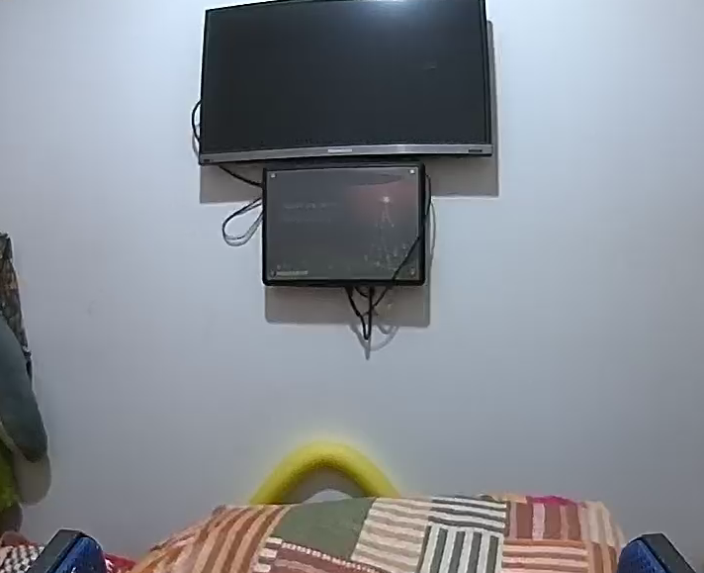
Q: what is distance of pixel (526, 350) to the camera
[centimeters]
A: Approximately 146.6cm
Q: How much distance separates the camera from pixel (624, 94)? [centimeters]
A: Approximately 143.2cm
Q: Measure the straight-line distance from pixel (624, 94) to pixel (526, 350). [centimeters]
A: Approximately 72.4cm
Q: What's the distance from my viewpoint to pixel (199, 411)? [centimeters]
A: Approximately 157.9cm
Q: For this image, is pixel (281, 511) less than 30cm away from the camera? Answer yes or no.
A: No
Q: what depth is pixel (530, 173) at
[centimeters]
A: Approximately 146.6cm
